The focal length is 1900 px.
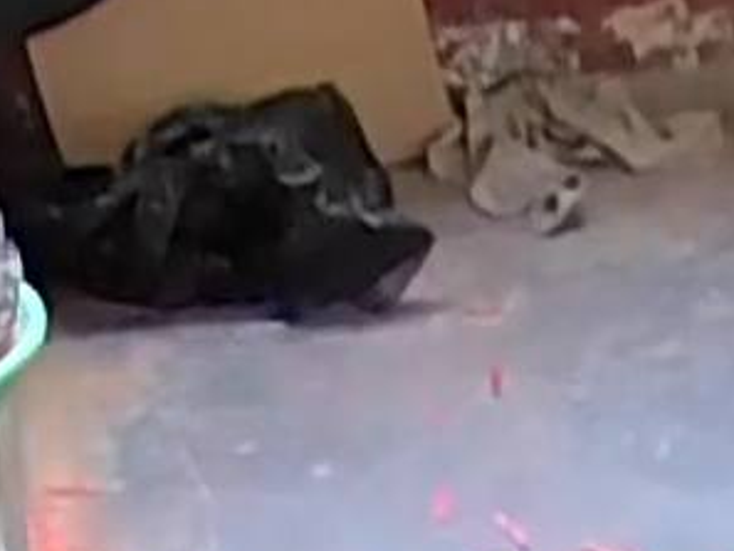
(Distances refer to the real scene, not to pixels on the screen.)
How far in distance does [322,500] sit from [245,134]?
1.565 feet

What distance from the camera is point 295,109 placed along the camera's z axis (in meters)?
1.89

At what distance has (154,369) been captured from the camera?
5.846 feet

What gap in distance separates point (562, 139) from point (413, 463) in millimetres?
726

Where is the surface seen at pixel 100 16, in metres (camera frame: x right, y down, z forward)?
(-0.316, -0.307, 2.228)

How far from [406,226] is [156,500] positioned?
411mm

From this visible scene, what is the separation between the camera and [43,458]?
5.255 ft

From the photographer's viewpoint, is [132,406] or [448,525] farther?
[132,406]

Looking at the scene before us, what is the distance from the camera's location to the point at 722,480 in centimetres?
153.7

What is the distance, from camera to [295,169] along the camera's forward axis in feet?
6.04

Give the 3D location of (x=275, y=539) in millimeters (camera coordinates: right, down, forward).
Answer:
(-71, 205, 1480)

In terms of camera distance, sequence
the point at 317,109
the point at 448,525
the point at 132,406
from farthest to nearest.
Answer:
the point at 317,109 → the point at 132,406 → the point at 448,525

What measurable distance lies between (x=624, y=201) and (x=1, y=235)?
0.91 metres

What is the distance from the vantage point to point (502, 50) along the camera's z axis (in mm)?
2314

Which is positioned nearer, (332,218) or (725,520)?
(725,520)

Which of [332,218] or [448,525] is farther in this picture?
[332,218]

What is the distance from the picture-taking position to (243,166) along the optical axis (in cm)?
184.9

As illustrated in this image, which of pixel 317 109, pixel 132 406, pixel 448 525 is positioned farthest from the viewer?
pixel 317 109

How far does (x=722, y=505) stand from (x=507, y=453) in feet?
0.58

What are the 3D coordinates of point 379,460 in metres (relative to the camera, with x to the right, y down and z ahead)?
(0.010, 0.154, 1.589)

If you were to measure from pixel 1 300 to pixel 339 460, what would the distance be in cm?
43.4

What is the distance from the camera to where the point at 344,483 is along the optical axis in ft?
5.12

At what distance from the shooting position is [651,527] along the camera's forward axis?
1.48m
